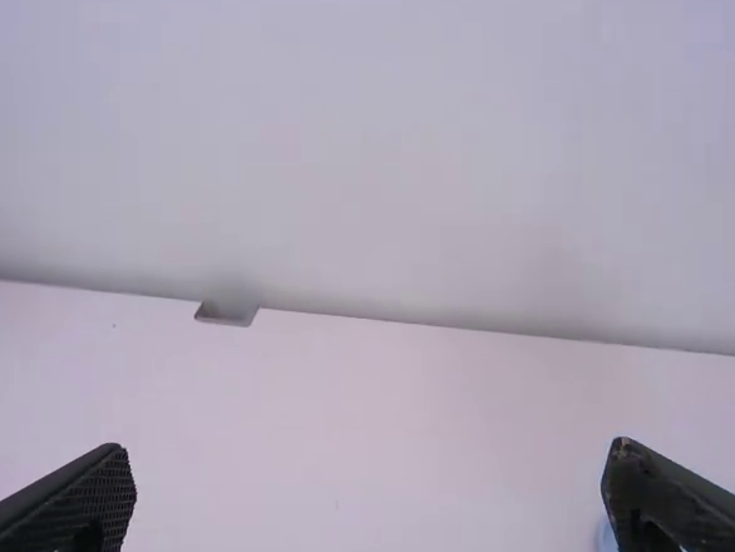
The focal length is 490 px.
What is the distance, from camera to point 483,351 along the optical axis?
49.1 cm

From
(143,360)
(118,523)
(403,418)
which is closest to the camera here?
(118,523)

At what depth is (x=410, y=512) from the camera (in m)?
0.358

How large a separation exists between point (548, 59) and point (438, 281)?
8.92 inches

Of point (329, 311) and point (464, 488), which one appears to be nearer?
point (464, 488)

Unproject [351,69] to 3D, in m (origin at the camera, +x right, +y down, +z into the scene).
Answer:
(-0.013, -0.167, 0.401)

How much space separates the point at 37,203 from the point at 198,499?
0.383m

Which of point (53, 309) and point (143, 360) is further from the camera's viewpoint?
point (53, 309)

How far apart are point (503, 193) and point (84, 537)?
41.8 centimetres

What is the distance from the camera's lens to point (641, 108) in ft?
1.263

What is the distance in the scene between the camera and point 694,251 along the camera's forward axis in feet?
1.466

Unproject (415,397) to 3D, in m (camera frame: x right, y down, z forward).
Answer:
(0.044, 0.110, 0.445)

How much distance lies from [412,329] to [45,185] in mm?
418

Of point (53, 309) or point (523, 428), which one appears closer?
point (523, 428)

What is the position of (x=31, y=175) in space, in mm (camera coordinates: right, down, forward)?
(-354, -106, 514)

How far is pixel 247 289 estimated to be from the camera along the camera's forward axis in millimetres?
559

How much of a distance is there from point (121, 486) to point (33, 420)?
0.422 m

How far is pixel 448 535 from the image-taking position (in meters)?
0.345

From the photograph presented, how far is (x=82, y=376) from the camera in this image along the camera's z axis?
0.462 meters

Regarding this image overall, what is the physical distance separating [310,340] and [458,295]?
6.34 inches

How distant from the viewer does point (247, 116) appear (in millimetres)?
438

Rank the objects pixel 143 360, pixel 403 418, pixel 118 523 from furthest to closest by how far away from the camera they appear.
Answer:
pixel 143 360 → pixel 403 418 → pixel 118 523

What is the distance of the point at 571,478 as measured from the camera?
380mm
